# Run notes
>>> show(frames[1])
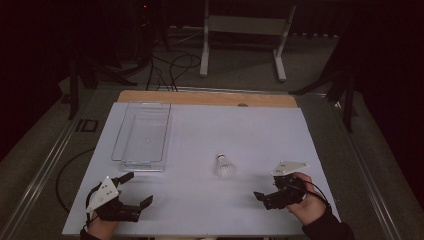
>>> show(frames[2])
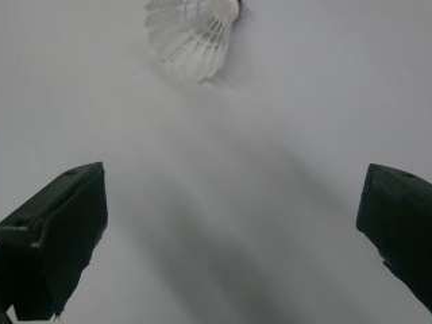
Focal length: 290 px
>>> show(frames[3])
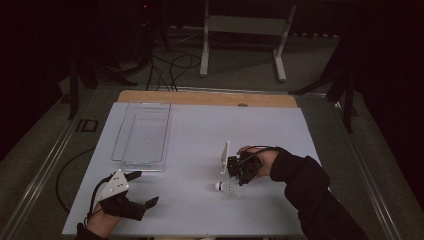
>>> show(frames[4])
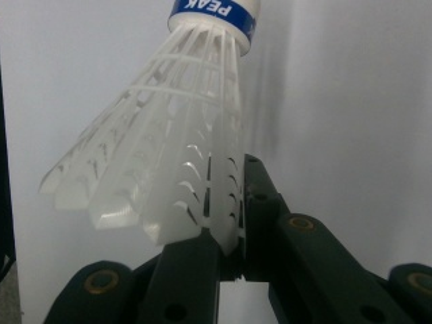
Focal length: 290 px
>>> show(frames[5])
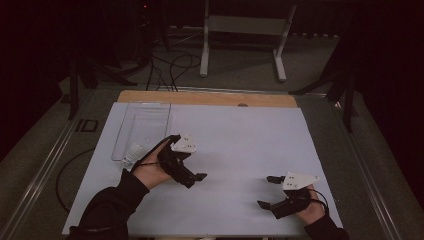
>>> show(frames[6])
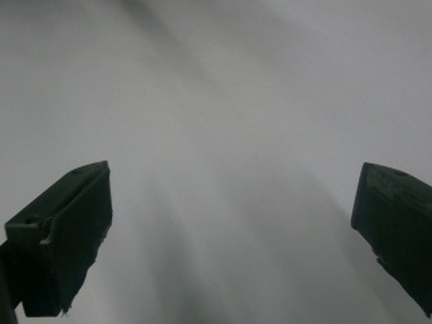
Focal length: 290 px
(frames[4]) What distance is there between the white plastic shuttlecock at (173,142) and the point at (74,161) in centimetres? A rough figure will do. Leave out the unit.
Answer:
2
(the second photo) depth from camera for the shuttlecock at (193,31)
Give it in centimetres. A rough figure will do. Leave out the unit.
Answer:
23
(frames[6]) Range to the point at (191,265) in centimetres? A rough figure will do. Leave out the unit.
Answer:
14
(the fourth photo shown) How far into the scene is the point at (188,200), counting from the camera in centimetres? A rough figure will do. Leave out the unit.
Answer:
7
